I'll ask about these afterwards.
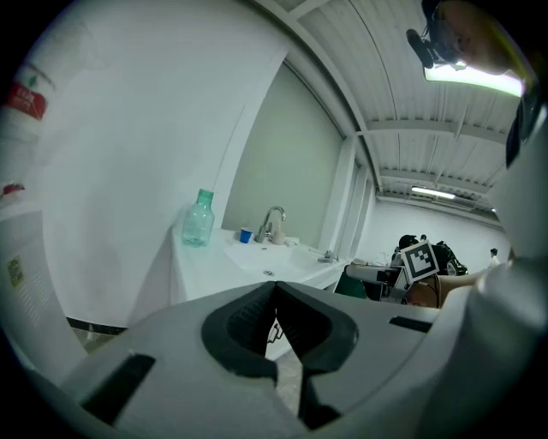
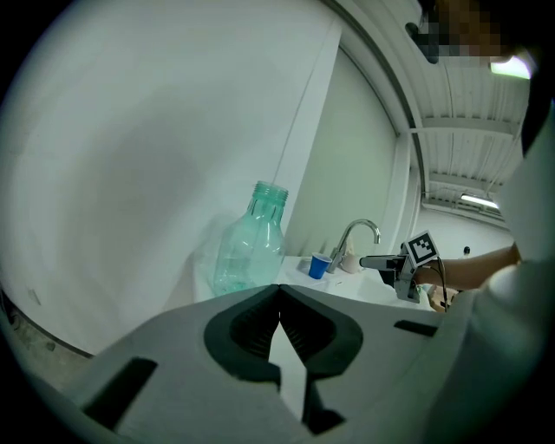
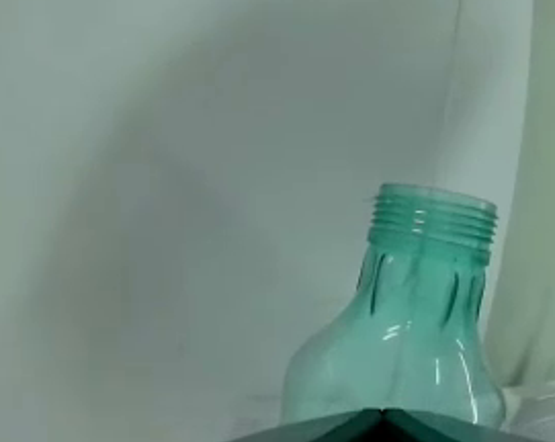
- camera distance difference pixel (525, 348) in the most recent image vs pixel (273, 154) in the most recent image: 14cm
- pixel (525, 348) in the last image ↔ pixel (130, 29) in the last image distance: 70cm
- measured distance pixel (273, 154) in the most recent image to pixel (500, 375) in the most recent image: 51cm
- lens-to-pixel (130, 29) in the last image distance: 26cm
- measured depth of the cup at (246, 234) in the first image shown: 72cm
